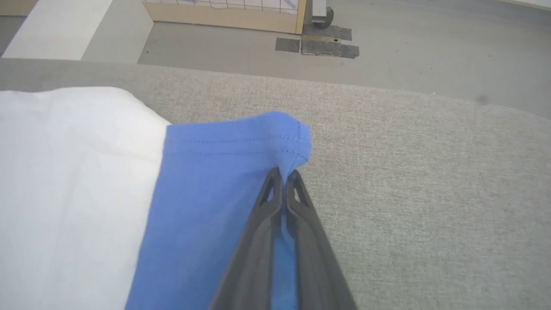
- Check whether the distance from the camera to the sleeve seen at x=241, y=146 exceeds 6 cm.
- Yes.
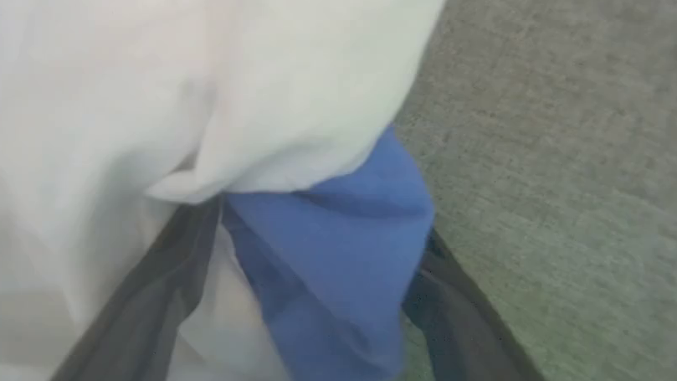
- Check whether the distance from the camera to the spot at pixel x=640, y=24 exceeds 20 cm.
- No.
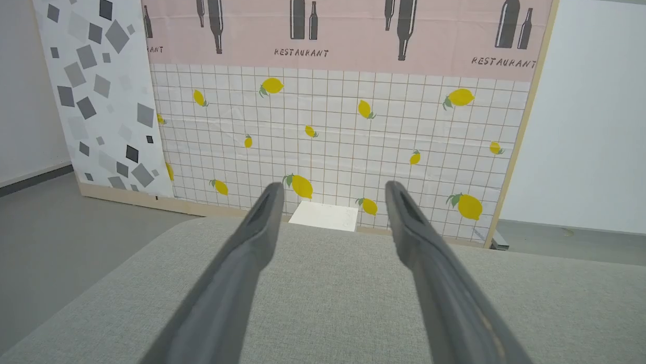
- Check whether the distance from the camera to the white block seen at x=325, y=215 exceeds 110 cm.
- No.
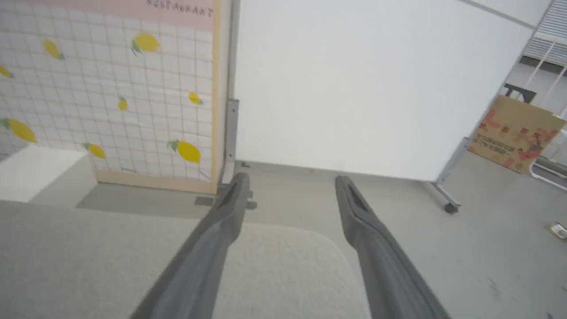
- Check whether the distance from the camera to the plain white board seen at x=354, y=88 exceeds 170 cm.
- No.
